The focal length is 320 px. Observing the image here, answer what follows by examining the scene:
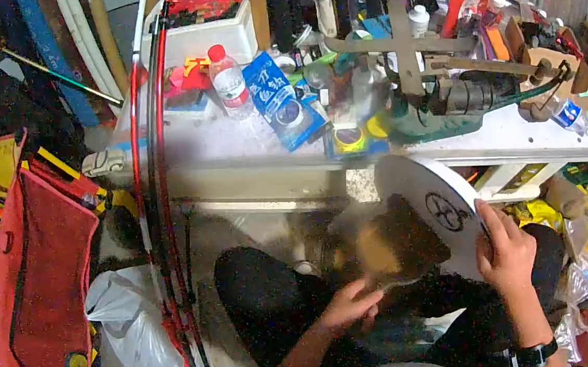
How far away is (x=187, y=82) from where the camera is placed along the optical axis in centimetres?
73.6

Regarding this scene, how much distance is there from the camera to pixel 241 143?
70.7 cm

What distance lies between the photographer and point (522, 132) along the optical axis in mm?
585

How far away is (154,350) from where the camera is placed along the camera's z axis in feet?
2.361

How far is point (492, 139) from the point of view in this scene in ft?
1.955

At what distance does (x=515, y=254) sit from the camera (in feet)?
1.012

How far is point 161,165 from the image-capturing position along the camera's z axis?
0.704 m

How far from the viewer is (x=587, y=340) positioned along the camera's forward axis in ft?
1.883

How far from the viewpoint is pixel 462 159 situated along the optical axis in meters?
0.618
